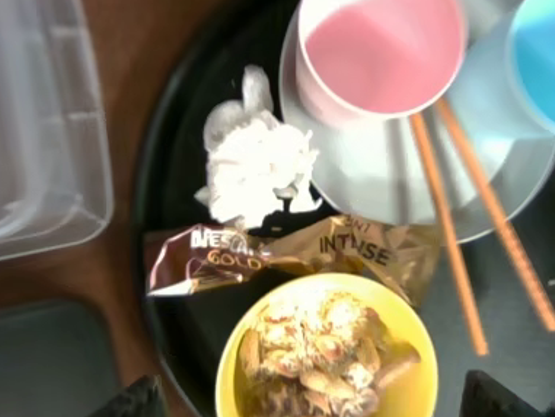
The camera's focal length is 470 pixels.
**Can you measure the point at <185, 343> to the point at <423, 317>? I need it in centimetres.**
15.0cm

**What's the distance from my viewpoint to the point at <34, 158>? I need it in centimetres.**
19.2cm

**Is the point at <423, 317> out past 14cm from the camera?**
yes

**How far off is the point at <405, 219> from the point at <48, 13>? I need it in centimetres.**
23.8cm

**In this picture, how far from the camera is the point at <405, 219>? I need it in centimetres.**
29.4cm

